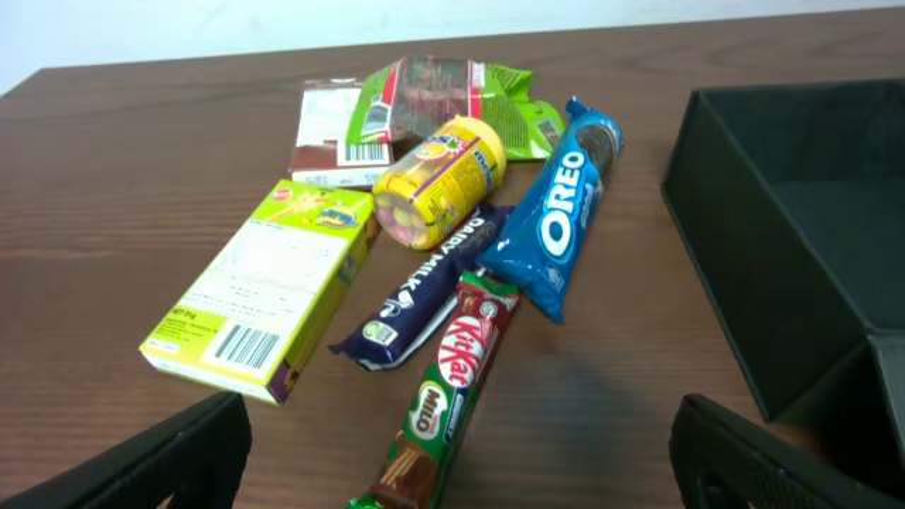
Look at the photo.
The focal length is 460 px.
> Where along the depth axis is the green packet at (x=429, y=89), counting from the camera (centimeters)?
39.7 cm
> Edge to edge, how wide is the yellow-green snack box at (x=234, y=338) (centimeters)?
8.1 cm
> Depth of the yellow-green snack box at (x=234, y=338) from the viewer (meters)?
0.239 m
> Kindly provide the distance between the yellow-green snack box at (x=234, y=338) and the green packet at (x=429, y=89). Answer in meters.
0.262 m
